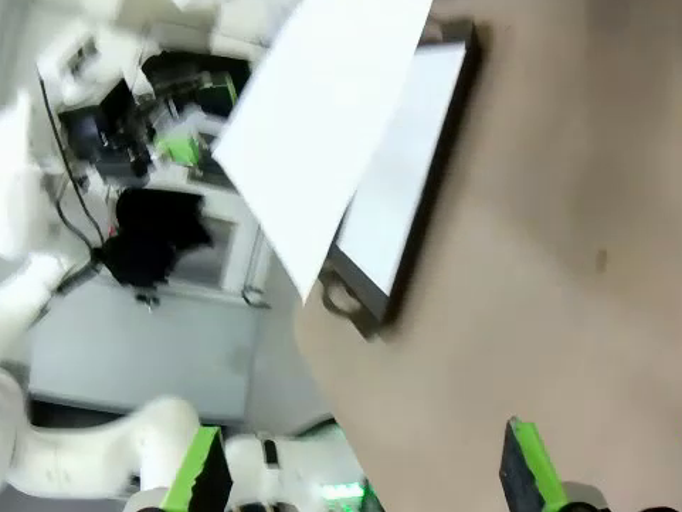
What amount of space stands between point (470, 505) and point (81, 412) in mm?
5330

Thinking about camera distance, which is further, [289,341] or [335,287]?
[289,341]

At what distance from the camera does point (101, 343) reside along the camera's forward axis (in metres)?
4.596

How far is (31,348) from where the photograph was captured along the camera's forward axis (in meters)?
4.399

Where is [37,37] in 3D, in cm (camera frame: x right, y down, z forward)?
(-260.1, -189.2, 358.0)

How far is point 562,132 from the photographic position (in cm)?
39.9

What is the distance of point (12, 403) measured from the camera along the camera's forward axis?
0.696m

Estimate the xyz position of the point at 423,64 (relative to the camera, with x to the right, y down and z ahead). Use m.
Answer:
(0.107, -0.255, 0.644)

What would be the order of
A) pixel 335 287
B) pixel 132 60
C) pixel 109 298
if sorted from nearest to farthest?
1. pixel 335 287
2. pixel 132 60
3. pixel 109 298

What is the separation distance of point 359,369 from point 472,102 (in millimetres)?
367

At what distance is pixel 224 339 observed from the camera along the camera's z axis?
4958 mm

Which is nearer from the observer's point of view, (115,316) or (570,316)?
(570,316)

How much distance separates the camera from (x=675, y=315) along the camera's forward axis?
0.274 meters

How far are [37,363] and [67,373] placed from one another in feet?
1.094

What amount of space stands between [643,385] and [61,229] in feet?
1.939

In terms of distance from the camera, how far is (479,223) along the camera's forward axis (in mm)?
487

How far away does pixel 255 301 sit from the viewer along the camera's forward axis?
16.413 ft

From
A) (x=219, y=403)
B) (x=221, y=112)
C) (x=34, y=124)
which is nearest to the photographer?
(x=34, y=124)

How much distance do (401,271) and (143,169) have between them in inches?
11.58

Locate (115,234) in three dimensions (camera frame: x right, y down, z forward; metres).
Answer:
(-1.982, -0.202, 4.218)

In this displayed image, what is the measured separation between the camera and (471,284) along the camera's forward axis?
481mm

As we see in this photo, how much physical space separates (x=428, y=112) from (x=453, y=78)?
0.180ft

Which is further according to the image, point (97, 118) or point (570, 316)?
point (97, 118)
